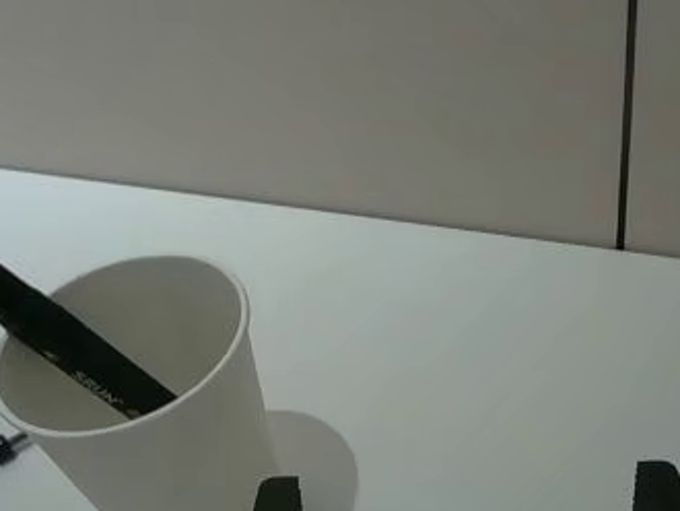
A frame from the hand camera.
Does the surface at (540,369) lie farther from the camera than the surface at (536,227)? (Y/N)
N

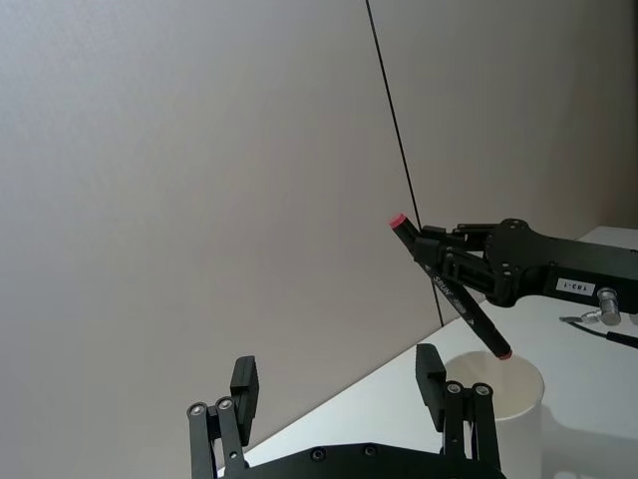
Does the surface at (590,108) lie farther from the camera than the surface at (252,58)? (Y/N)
Y

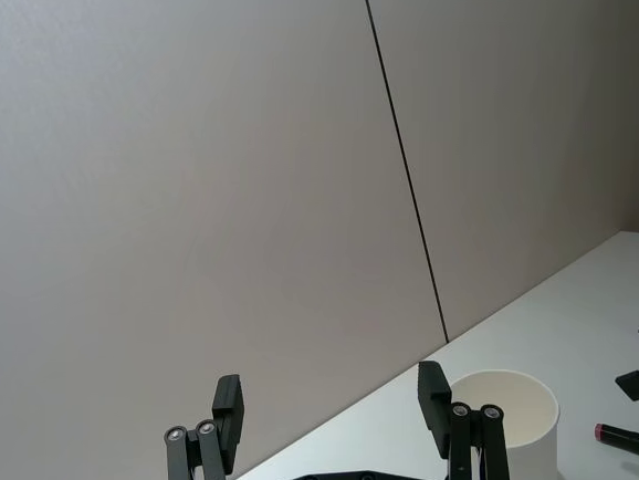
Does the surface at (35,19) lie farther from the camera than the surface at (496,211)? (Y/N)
N

